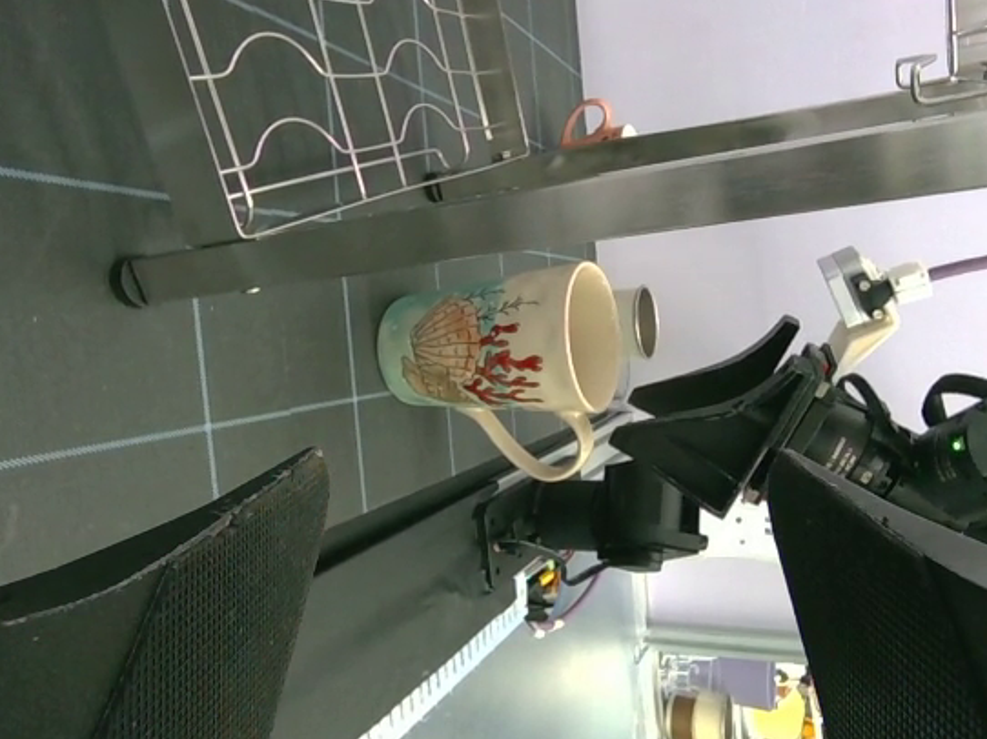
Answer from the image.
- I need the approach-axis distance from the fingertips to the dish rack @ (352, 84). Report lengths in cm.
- 34.6 cm
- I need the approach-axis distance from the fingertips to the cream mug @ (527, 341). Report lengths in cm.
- 19.3 cm
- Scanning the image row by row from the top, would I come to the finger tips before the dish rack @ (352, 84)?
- No
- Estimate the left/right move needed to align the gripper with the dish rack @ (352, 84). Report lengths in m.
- 0.126 m to the left
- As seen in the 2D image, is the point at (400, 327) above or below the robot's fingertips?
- Above
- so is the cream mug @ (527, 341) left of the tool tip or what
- Yes
